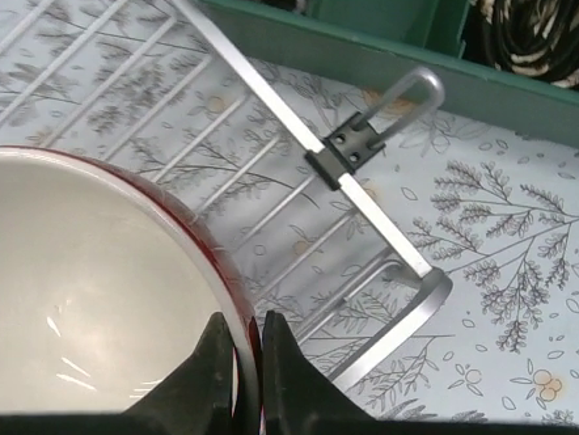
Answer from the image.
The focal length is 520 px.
**Question:** Which object, the spot at (358, 188) or the spot at (96, 97), has more distance to the camera?
**Answer:** spot at (96, 97)

**Question:** The spot at (558, 408) vs the spot at (197, 304): is the first one nearer the camera? Yes or no?
**Answer:** No.

**Question:** What's the range from the camera to the spot at (550, 85) in centimeters? No need to be exact.
**Answer:** 20

**Question:** Give an estimate of the distance between the spot at (550, 85) and the spot at (558, 408). (in centimeters) No need to be exact.
**Answer:** 18

**Question:** What's the depth to the spot at (117, 60) in centimeters? No need to be exact.
**Answer:** 28

**Question:** What's the distance to the spot at (67, 402) from the camera position in centimeters? No need to be exact.
**Answer:** 16

